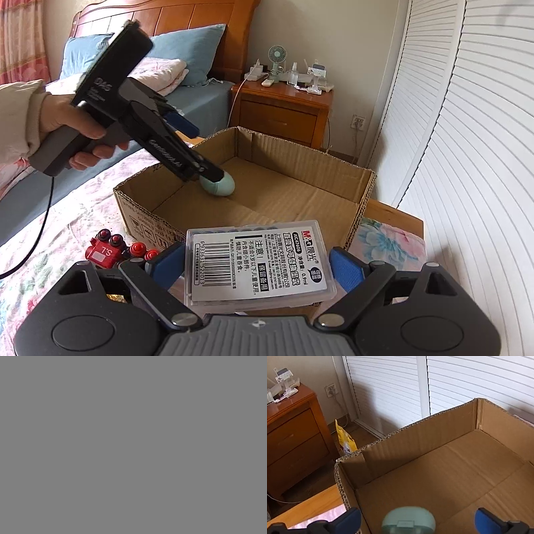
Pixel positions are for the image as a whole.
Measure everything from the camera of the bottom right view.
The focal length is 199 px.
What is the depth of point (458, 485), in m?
0.265
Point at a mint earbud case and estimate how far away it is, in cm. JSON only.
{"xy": [408, 530], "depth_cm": 20.1}
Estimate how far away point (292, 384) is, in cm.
88.4
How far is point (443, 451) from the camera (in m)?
0.318
